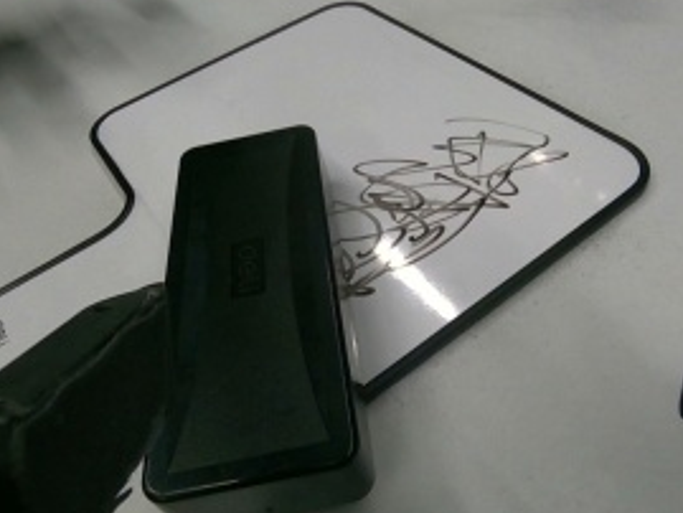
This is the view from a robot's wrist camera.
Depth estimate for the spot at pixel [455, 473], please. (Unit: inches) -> around 5.6 in
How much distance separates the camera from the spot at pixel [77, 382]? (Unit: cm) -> around 6.5 cm
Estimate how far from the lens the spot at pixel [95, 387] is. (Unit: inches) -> around 2.7 in
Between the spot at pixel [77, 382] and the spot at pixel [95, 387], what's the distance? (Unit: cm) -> around 0.4 cm
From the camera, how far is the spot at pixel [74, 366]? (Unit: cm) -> around 6.6 cm
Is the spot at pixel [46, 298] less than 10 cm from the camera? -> no
